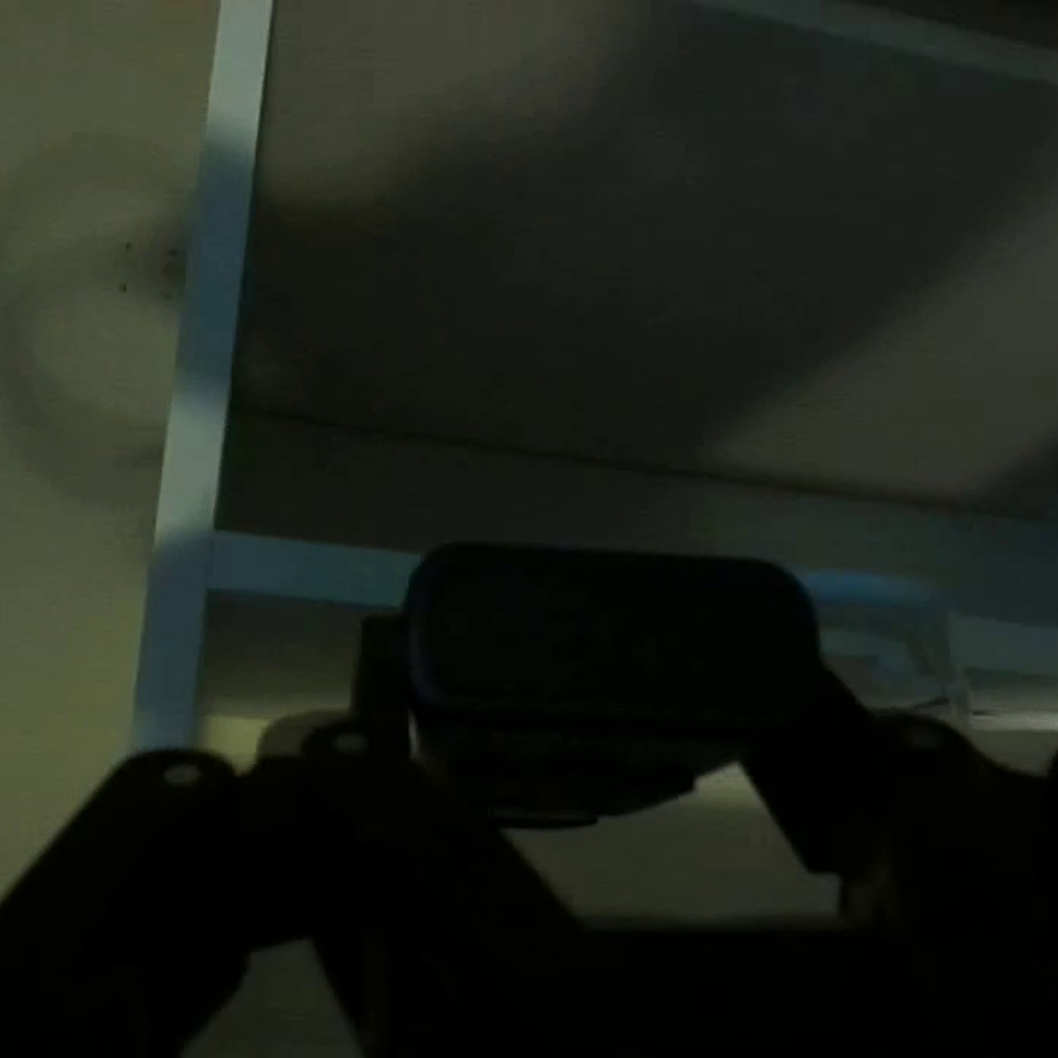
What does the dark rounded block measure across in mm?
22
What does the dark rounded block measure lengthwise in mm?
51
Camera distance of the dark rounded block in mm?
130
